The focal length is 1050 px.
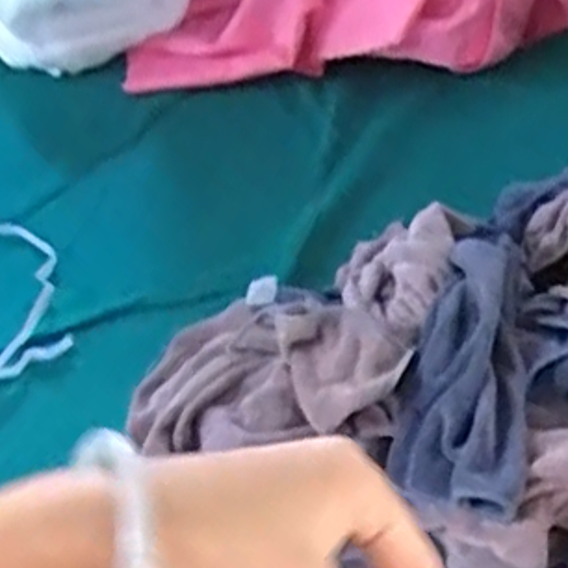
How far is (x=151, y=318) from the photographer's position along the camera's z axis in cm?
104.2

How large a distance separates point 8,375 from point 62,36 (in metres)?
0.489

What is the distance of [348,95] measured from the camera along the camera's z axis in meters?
1.229

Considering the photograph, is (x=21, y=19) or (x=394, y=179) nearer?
(x=394, y=179)

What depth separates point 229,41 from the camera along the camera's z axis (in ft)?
4.179

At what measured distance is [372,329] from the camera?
0.778 m

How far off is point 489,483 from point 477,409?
6.2 cm

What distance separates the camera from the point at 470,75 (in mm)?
1261

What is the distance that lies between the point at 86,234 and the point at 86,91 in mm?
254

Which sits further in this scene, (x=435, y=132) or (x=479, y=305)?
(x=435, y=132)

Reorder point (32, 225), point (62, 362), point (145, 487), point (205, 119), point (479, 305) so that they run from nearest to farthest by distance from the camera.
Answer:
point (145, 487) < point (479, 305) < point (62, 362) < point (32, 225) < point (205, 119)

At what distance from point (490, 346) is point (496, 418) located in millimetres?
56

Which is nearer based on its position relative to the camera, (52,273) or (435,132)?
(52,273)

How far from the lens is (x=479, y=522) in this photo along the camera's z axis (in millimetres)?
722

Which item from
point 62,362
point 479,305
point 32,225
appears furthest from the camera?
point 32,225

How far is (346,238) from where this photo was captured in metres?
1.083

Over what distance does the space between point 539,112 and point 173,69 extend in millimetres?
431

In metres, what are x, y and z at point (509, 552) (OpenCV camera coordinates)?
(0.147, 0.176, 0.697)

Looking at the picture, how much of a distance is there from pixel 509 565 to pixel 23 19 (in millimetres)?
878

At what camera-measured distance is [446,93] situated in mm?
1237

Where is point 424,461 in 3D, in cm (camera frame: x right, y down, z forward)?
(9.7, 12.3, 73.3)

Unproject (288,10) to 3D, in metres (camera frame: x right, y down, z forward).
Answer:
(0.005, -0.319, 1.242)

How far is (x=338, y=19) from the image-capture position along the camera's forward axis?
3.950 ft
